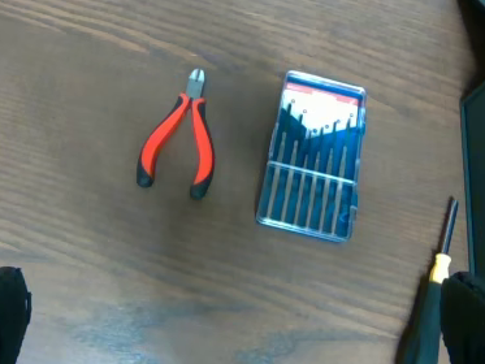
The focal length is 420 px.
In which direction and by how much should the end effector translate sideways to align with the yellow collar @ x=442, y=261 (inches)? 6.0 in right or so.
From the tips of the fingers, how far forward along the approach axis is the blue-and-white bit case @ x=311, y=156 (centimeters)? Still 22.3 cm.
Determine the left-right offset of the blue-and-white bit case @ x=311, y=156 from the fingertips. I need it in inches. Approximately 2.4 in right.
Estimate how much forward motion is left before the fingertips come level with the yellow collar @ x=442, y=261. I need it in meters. The yellow collar @ x=442, y=261 is 0.170 m ahead.
